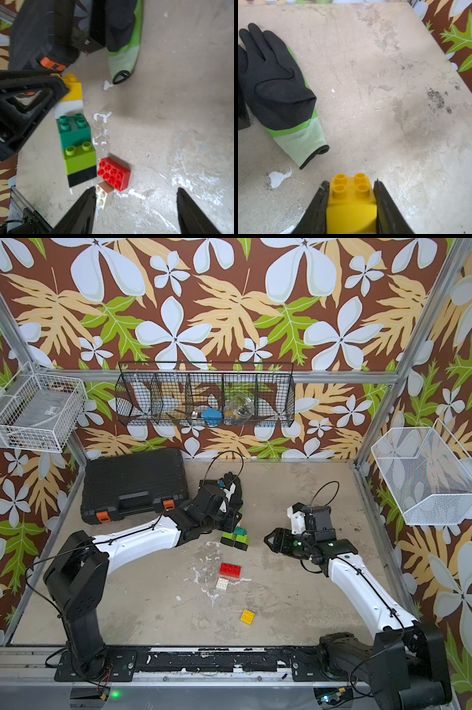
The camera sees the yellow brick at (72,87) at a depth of 152 mm.
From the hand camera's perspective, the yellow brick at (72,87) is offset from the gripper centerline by 50 mm up.
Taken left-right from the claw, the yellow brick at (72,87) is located 70 mm to the left.
